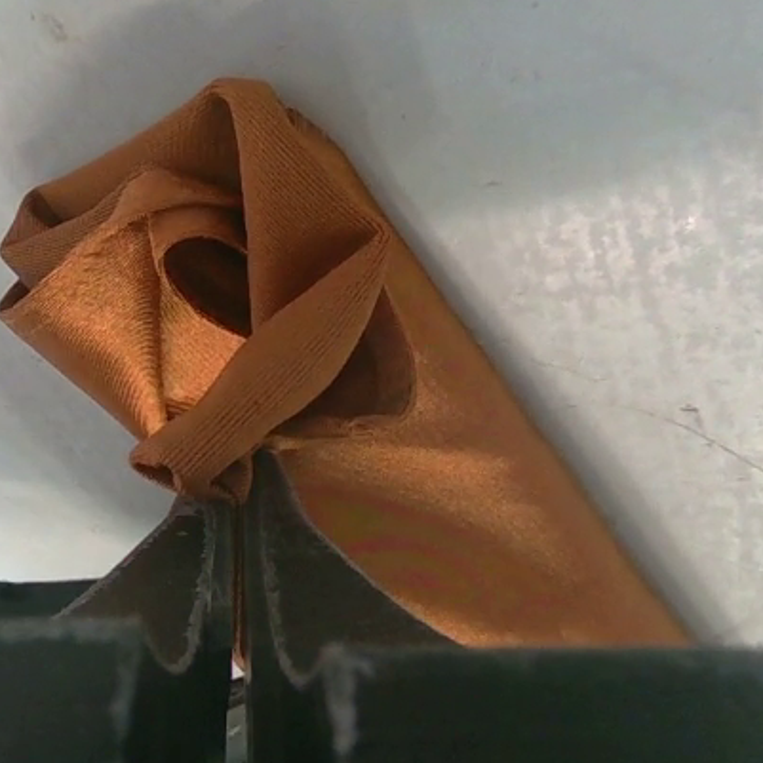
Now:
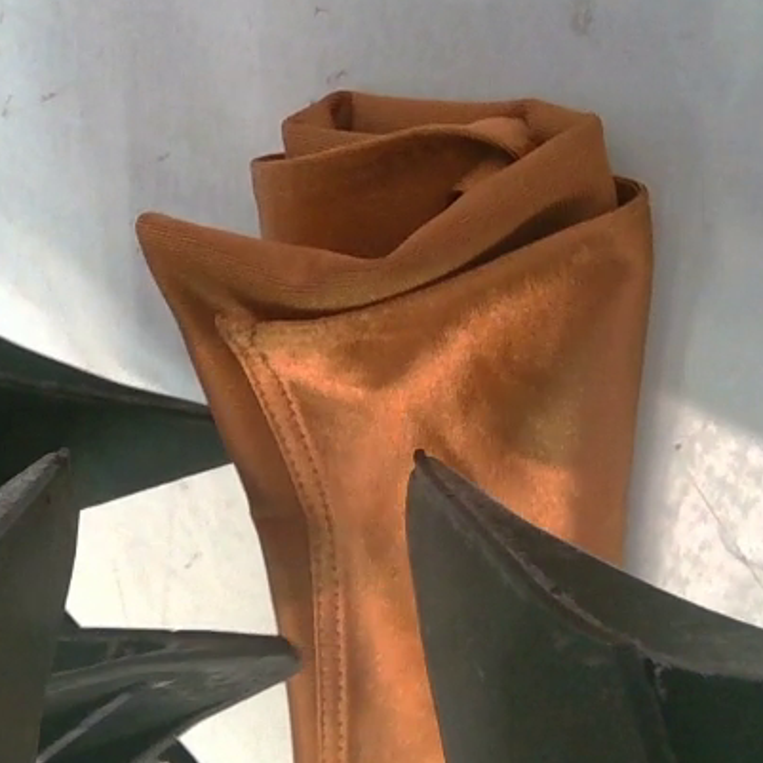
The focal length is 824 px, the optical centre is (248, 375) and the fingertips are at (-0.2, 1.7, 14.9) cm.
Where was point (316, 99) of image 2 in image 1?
[15, 213]
